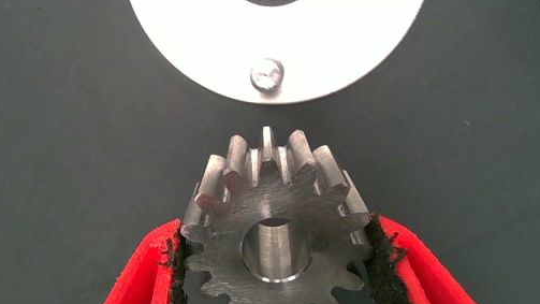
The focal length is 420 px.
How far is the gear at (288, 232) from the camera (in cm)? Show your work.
Actual size ≈ 3.8 cm
Edge pixels: (193, 193), (358, 261)
Size in the image = √((358 - 193)² + (261 - 193)²) = 178 px
Distance from the camera = focal length × actual size / size in the image = 420 × 3.8 / 178 = 9.0 cm
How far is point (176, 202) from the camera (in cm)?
20.8
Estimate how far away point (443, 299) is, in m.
0.07
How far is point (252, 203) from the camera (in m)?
0.09
